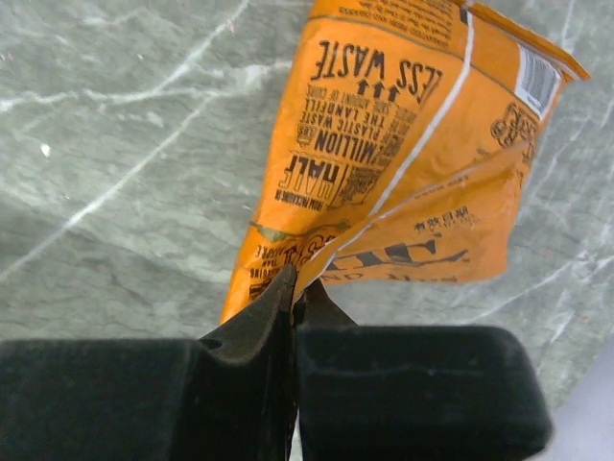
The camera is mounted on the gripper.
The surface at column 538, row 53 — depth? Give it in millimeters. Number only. 205
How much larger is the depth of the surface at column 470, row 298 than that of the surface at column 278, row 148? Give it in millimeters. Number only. 103
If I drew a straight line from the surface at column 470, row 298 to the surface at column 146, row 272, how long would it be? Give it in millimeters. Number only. 222
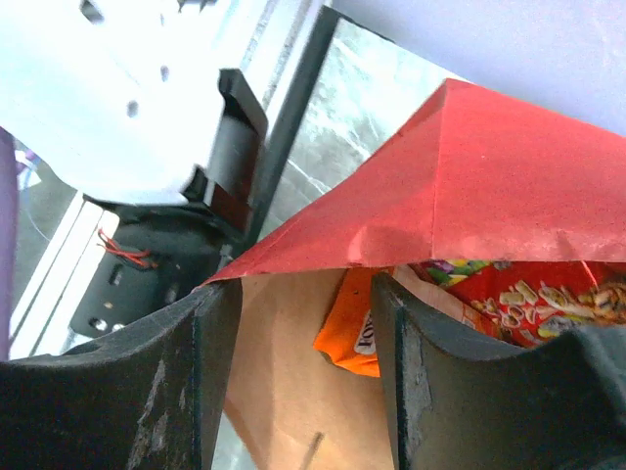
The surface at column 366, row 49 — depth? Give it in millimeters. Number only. 393
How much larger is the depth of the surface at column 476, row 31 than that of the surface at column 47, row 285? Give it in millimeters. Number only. 135
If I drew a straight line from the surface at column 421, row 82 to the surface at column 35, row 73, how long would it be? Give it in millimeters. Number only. 370
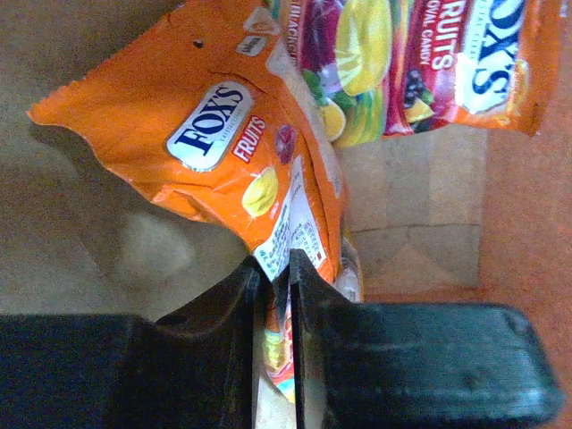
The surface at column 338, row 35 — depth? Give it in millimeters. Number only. 180
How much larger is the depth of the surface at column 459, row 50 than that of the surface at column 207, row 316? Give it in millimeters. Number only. 117
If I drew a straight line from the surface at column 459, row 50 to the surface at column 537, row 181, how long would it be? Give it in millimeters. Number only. 95
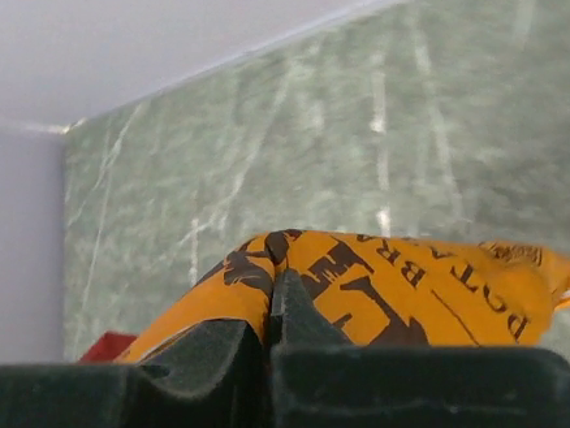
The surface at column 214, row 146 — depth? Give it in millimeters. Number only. 519
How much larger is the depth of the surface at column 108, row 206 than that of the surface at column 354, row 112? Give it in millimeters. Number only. 230
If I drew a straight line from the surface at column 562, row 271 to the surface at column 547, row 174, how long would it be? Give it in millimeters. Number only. 64
